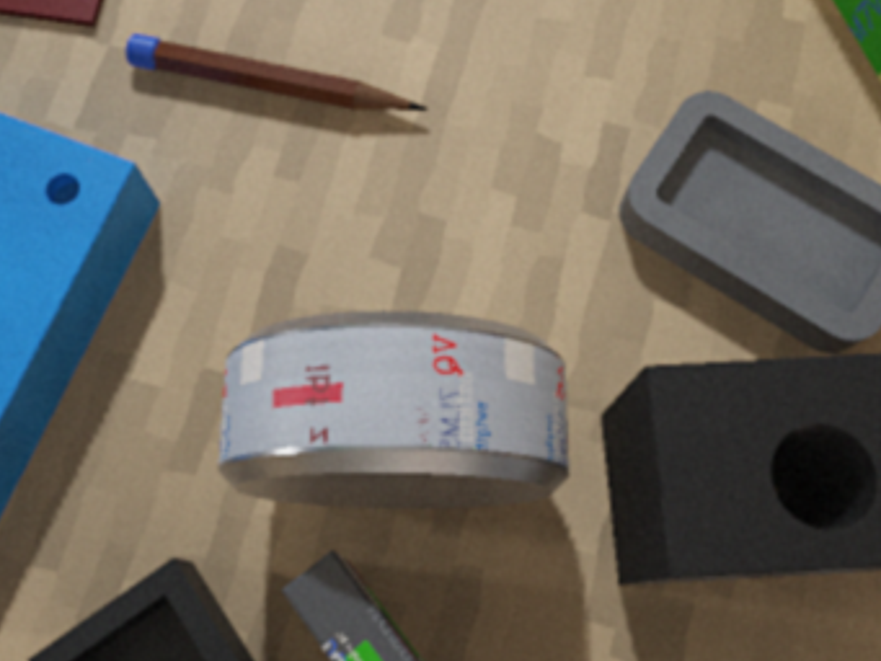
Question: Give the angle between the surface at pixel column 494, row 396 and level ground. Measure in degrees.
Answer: 32

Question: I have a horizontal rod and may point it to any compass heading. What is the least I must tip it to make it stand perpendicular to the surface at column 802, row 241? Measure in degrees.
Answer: 90

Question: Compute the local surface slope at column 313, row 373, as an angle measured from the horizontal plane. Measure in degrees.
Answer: 23

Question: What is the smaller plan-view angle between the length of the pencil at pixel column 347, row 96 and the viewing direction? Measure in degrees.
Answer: 81

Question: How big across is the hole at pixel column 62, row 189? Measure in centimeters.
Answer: 1

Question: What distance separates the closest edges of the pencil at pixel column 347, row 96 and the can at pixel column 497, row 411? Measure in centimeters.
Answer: 9

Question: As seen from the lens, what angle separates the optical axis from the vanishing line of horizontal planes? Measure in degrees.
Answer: 74

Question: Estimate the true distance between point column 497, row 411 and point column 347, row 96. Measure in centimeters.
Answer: 14

